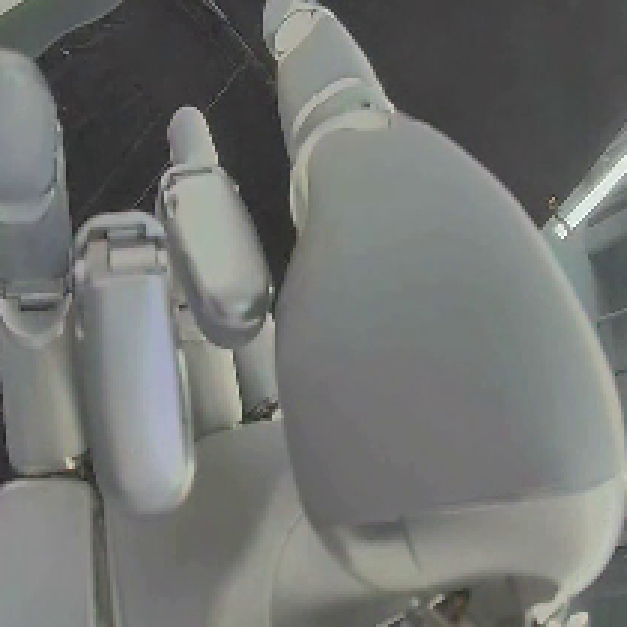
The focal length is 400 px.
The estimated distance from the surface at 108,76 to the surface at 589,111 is 1237 mm.
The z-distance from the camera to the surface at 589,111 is 894 mm.
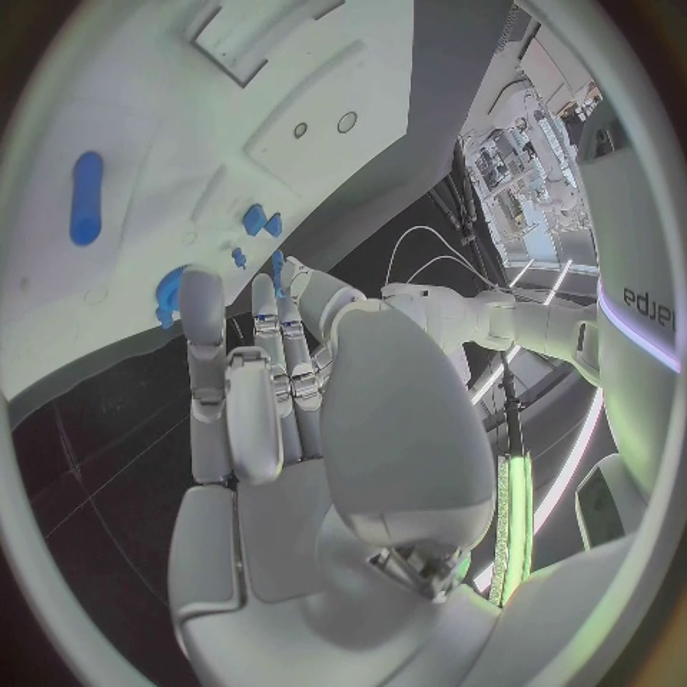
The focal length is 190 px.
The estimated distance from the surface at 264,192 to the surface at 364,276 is 571 mm.
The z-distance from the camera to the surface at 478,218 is 1087 mm.
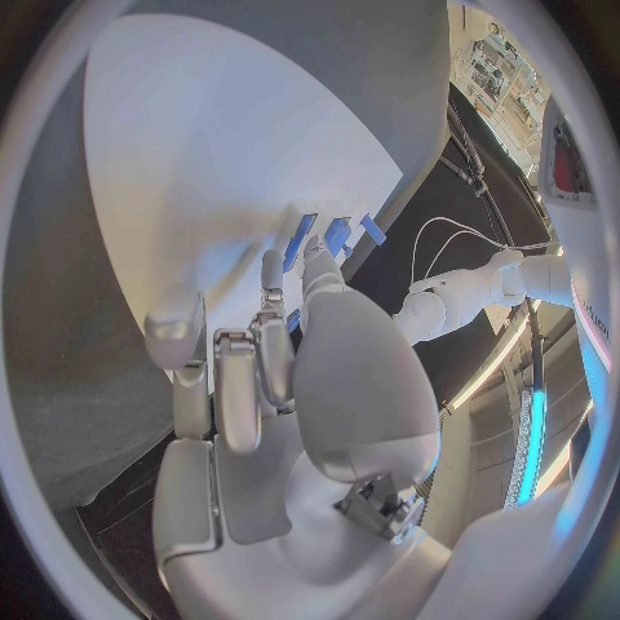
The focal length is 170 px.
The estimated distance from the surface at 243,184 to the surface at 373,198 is 224 mm.
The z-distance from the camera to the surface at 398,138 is 150 mm.
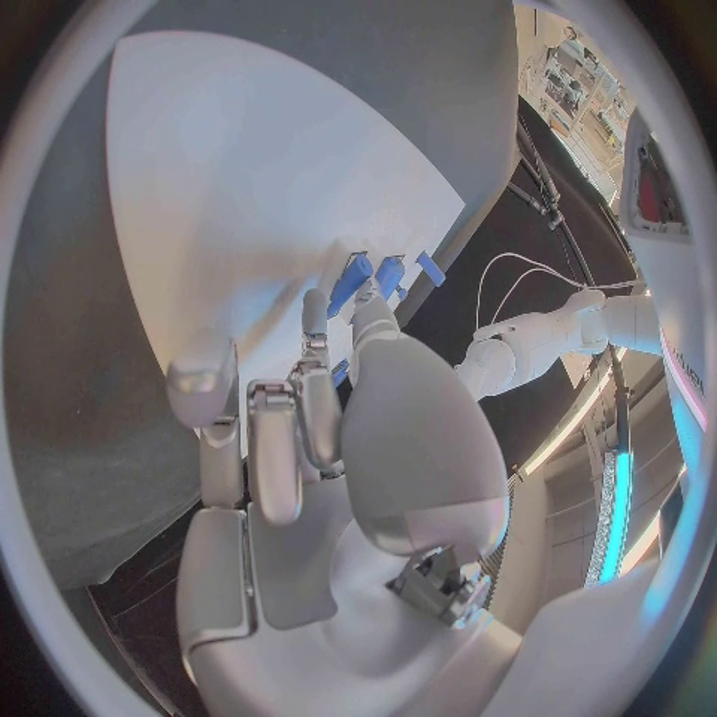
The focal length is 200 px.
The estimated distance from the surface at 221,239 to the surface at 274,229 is 25 mm.
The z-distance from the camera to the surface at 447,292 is 733 mm.
